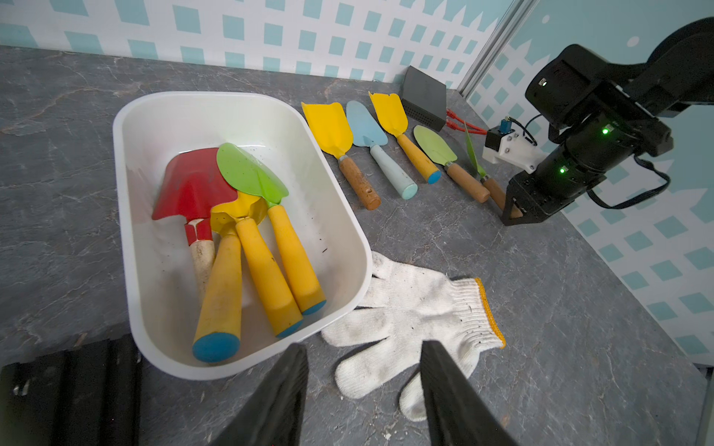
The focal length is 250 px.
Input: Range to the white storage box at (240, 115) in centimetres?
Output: 27.8
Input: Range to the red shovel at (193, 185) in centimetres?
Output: 22.9
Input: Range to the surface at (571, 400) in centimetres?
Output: 28.6
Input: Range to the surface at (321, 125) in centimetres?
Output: 37.0
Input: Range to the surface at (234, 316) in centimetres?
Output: 16.2
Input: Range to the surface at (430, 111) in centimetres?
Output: 49.8
